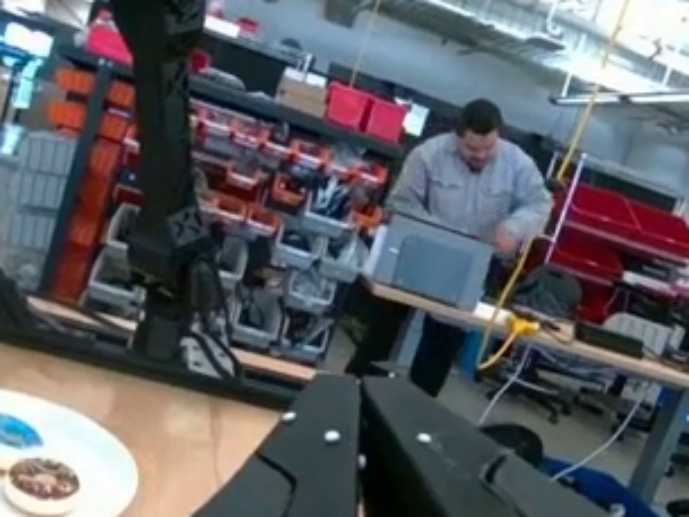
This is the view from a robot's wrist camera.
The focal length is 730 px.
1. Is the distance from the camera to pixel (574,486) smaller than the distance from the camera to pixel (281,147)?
No.
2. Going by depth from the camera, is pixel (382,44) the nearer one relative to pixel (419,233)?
No.
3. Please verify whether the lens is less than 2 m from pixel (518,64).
No.
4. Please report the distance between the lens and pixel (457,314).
~2.24 m.
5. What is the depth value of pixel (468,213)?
~2.42 m.
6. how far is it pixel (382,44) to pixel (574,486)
~3.05 m.
